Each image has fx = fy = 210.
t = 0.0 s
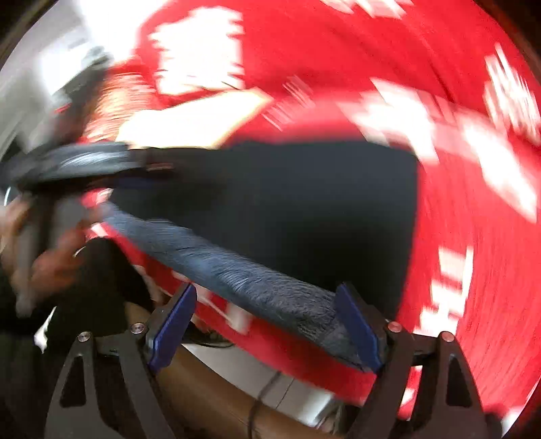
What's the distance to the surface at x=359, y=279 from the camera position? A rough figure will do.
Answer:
Around 150 mm.
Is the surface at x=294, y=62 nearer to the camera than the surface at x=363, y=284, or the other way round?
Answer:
Should be the surface at x=363, y=284.
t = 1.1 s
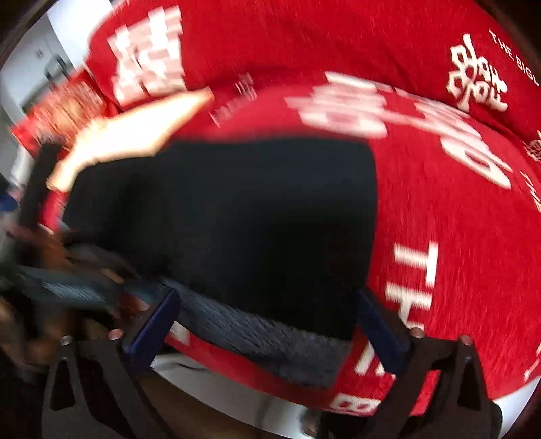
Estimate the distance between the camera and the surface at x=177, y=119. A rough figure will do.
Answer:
That's 295 mm.
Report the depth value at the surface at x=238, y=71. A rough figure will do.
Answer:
I'd say 344 mm.
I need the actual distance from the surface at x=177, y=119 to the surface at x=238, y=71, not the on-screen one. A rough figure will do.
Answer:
~178 mm
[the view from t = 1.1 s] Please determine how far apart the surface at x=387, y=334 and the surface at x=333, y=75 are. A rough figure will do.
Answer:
About 396 mm apart.
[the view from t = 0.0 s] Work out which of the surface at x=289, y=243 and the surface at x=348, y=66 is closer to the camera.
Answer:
The surface at x=289, y=243, it seems.
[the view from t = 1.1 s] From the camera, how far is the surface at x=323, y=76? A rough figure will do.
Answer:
It's roughly 295 mm from the lens.
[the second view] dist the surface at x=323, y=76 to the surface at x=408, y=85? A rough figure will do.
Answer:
Roughly 174 mm.
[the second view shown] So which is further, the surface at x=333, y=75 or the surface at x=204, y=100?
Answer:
Probably the surface at x=204, y=100.
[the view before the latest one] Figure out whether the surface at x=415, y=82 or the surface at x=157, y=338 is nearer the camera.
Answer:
I'd say the surface at x=157, y=338.
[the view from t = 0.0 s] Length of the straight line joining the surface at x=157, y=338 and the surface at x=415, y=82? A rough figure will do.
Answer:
Approximately 506 mm.
